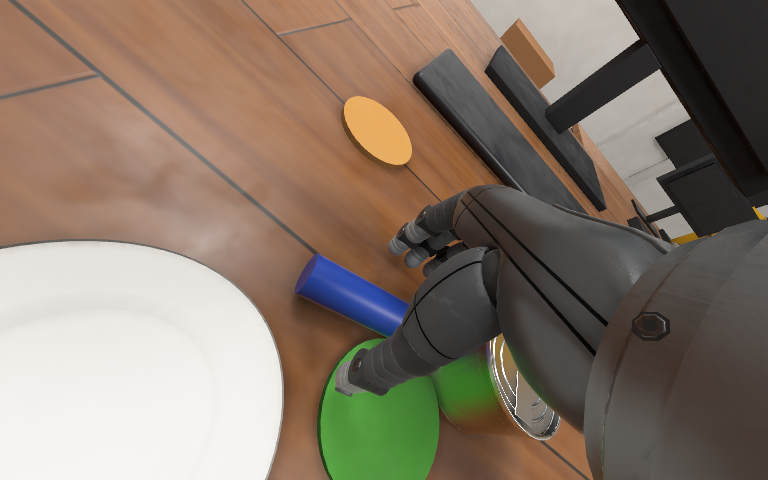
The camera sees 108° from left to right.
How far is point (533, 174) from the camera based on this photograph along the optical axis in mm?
439

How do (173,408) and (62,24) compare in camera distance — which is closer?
(173,408)

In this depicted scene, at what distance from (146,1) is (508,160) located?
395mm

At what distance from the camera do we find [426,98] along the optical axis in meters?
0.360

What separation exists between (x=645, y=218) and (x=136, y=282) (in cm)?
271.9

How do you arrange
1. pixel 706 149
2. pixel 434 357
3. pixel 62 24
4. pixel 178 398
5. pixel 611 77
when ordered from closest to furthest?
pixel 434 357, pixel 178 398, pixel 62 24, pixel 611 77, pixel 706 149

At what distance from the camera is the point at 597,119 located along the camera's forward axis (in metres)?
2.606

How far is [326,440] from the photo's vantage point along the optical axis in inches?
5.08

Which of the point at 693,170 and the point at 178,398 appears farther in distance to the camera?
the point at 693,170

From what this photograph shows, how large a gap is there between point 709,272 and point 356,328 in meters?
0.151

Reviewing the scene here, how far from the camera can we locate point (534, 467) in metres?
0.205

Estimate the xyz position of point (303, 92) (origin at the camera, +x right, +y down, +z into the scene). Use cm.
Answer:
(-6.5, -11.9, 22.6)

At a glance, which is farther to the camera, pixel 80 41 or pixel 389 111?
pixel 389 111

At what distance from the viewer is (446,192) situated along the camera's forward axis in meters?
0.294

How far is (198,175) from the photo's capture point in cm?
14.9

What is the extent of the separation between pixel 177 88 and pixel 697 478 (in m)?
0.230

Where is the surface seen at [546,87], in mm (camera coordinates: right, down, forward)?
(1506, -1414, 2595)

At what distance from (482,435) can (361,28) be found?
0.423 meters

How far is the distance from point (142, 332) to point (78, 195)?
65 millimetres

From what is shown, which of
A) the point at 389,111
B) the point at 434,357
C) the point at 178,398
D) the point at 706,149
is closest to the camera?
the point at 434,357

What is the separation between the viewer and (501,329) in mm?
70

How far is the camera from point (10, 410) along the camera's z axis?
3.26 inches

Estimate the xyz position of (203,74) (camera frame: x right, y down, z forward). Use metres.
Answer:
(-0.114, -0.104, 0.177)
